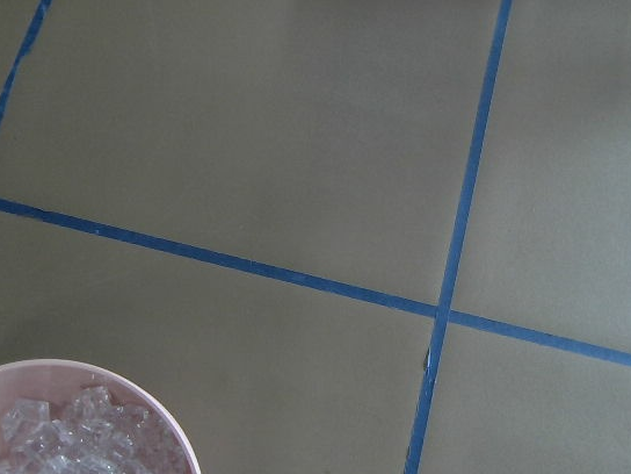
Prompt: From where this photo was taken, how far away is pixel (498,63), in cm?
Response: 48.2 centimetres

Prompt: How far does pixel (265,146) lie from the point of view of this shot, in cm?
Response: 46.1 centimetres

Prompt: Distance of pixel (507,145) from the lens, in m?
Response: 0.465 metres

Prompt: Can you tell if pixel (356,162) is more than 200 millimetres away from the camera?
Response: Yes

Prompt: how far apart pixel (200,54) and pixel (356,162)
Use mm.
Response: 169 millimetres

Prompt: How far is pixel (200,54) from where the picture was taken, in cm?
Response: 47.8 centimetres

